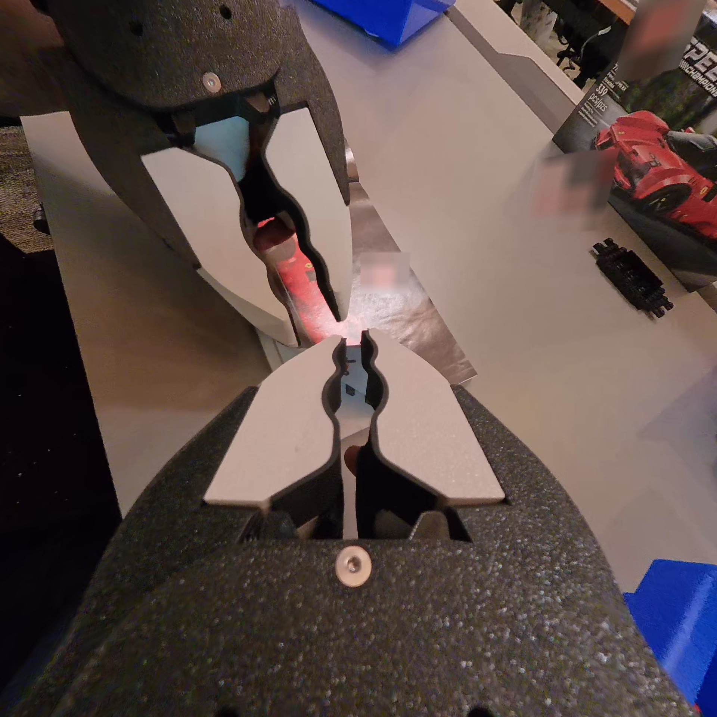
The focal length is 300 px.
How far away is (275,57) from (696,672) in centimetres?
28.9

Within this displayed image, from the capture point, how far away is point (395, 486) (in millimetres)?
69

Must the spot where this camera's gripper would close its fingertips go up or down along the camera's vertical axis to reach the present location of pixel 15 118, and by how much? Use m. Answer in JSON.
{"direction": "up", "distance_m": 0.182}

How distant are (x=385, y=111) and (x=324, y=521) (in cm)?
39.1

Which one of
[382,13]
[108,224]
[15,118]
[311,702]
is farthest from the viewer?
[382,13]

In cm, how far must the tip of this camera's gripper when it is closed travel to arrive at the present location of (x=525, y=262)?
22.7

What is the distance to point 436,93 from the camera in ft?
1.22

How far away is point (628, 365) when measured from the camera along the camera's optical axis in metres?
0.26

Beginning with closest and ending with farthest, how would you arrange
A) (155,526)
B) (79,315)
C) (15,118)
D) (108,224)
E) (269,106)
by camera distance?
(155,526), (269,106), (79,315), (108,224), (15,118)

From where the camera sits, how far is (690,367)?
0.29 meters

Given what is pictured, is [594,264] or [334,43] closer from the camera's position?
[594,264]

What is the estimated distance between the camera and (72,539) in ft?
0.56

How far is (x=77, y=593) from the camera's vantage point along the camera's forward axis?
17.6 cm

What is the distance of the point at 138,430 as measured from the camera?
14.5cm

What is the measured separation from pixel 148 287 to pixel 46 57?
0.329ft

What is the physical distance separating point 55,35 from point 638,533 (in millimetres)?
402

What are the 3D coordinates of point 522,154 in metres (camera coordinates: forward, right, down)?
(0.369, 0.201, -0.250)

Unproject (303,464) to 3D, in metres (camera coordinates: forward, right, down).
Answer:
(0.071, -0.013, 0.025)

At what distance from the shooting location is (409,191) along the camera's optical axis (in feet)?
0.91

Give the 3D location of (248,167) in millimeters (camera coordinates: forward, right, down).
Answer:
(147, -54, -93)

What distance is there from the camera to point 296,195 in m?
0.13

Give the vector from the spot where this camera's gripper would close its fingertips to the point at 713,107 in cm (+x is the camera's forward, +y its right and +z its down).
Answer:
(14.1, 33.7, -22.8)

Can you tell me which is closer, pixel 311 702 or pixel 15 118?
pixel 311 702

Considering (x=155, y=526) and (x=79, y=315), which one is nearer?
(x=155, y=526)

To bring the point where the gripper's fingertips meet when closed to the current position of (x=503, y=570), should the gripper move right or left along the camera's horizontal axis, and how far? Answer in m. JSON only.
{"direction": "right", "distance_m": 0.025}

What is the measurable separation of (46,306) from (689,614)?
0.40 m
